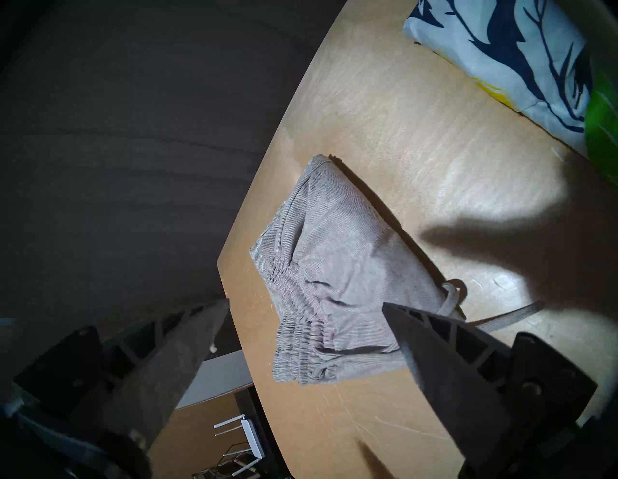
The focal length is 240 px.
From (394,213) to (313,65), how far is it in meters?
0.258

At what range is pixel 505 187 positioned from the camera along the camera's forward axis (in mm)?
165

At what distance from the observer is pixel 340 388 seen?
1.058 feet

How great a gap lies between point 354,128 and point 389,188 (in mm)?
92

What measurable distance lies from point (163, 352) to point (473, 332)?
9.4 cm

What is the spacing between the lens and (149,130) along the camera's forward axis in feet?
2.472

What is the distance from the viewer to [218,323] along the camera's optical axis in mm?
97

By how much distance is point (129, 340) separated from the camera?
56 mm

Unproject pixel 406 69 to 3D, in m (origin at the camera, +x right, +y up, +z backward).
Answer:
(0.105, 0.175, -0.220)

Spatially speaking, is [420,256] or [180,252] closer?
[420,256]

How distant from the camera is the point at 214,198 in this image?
114.7 centimetres

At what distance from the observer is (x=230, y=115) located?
0.847 metres

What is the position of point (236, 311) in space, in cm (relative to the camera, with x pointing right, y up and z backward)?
(-17.9, -19.3, -60.1)

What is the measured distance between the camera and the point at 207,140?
89.0 centimetres

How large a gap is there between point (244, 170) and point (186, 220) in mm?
409

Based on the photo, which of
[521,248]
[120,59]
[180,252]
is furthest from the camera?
[180,252]

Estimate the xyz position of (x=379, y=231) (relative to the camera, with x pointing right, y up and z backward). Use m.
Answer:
(0.071, 0.006, -0.224)

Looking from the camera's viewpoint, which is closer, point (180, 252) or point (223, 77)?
point (223, 77)

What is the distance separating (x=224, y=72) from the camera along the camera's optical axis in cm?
71.2

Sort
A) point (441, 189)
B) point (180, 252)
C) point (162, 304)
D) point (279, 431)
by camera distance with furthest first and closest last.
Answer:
point (162, 304)
point (180, 252)
point (279, 431)
point (441, 189)

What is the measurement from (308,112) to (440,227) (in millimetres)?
253

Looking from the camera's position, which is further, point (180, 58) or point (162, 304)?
point (162, 304)

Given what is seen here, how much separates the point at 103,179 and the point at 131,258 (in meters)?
0.564
